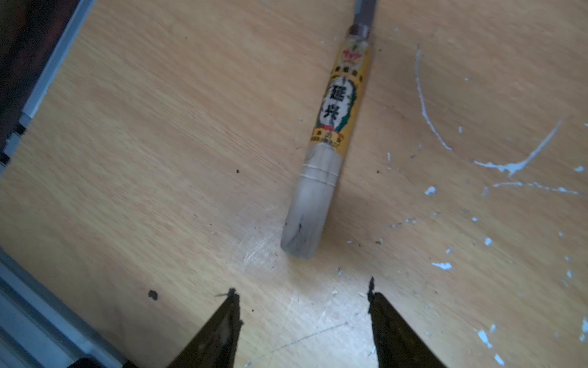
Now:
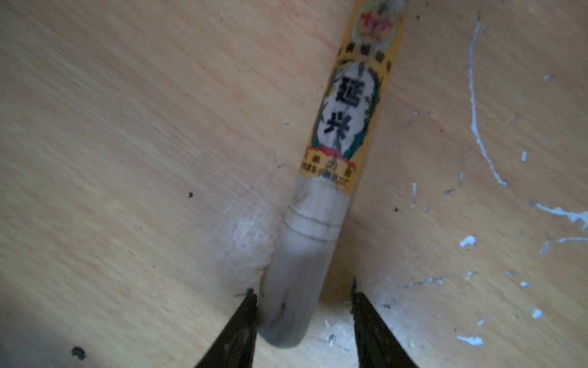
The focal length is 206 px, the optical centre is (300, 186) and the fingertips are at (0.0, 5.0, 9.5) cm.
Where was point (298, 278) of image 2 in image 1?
[309, 207]
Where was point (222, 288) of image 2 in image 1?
[258, 237]
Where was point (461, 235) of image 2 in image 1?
[425, 186]
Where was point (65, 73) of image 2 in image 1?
[158, 99]
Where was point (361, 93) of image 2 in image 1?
[344, 93]
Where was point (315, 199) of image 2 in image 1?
[319, 157]
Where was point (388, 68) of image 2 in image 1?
[361, 79]
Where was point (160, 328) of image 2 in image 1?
[214, 271]
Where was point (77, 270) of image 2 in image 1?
[157, 231]
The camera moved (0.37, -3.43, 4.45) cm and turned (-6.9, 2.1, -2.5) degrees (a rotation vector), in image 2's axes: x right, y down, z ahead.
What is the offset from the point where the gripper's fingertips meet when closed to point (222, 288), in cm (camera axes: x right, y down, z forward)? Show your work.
In image 1: (258, 237)
Lens distortion: small
Corrected for the turn = (258, 237) rotated by (6.9, -2.1, 2.5) degrees = (249, 210)
Parallax in y = 210 − 288 = -78 px
Pixels from centre = 210 − 186 = 24 px
Depth = (focal length × move down − pixels from centre × move ahead) / parallax = (206 × (-3.43) − 24 × 4.45) / (-78) = (-706.58 − 106.8) / (-78) = -813.38 / (-78) = 10.4 cm
Right of the camera ≈ -4.0 cm
Down from the camera ≈ 4.8 cm
From the fingertips = (right, down, depth) − fingertips = (-4.0, 4.8, 10.4) − (0.0, 5.0, 9.5) = (-4.0, -0.2, 0.9) cm
If I closed now, would that point be between the fingertips? maybe
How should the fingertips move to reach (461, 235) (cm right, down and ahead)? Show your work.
In image 1: (425, 186)
Lens distortion: small
Corrected for the turn = (425, 186) rotated by (6.9, -2.1, 2.5) degrees = (416, 167)
Parallax in y = 167 − 235 = -68 px
Pixels from centre = 167 − 186 = -19 px
Depth = (focal length × move down − pixels from centre × move ahead) / parallax = (206 × (-3.43) − (-19) × 4.45) / (-68) = (-706.58 − (-84.55)) / (-68) = -622.03 / (-68) = 9.1 cm
Right of the camera ≈ 7.1 cm
Down from the camera ≈ 2.0 cm
From the fingertips = (right, down, depth) − fingertips = (7.1, 2.0, 9.1) − (0.0, 5.0, 9.5) = (7.1, -3.0, -0.4) cm
If I closed now, would that point be between the fingertips? no
